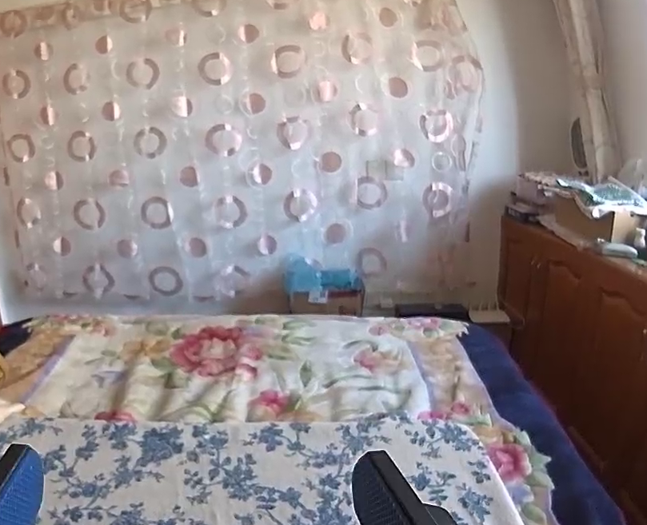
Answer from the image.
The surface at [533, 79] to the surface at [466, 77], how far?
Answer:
0.37 m
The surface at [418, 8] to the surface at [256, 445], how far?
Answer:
2.07 m
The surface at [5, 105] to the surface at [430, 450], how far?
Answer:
2.32 m
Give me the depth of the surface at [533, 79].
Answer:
2.11 m
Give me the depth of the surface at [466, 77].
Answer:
2.06 m
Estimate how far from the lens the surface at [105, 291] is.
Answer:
2.14 m
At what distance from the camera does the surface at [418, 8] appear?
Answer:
1.98 m
